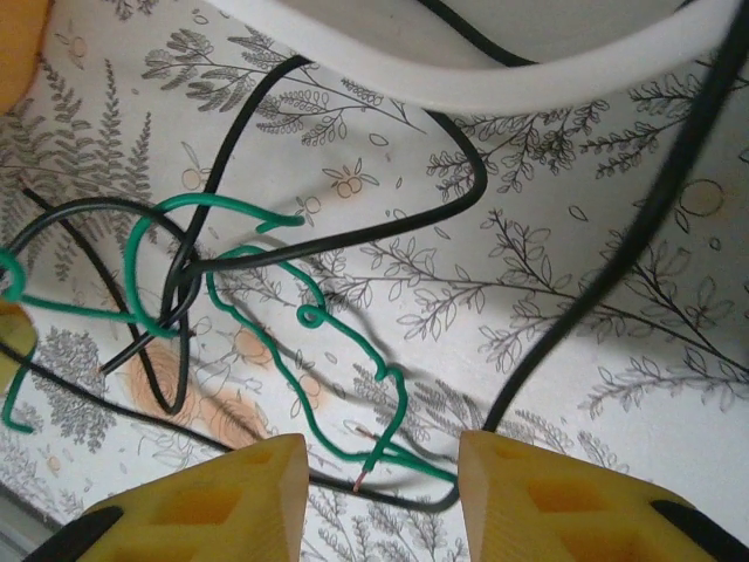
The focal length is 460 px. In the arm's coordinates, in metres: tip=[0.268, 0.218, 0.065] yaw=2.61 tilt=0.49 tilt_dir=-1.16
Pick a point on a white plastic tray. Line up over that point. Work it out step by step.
White plastic tray: pixel (325, 28)
Where the gripper would land: (449, 368)
Error right in the image ≈ -0.003 m
Error up in the image ≈ 0.077 m
Image right, in the arm's axes = (cos(yaw), sin(yaw)) = (cos(2.61), sin(2.61)) = (-0.862, 0.507)
Image up, in the arm's axes = (-sin(yaw), cos(yaw)) = (-0.507, -0.862)
Move = error right * image right + error up * image up = -0.003 * (-0.862, 0.507) + 0.077 * (-0.507, -0.862) = (-0.036, -0.068) m
Target = tip + move = (0.268, 0.218) + (-0.036, -0.068) = (0.232, 0.150) m
Length of the move = sqrt((-0.036)^2 + (-0.068)^2) = 0.077 m
Lined up before moving (within 0.02 m)? 0.077 >= 0.02, so no
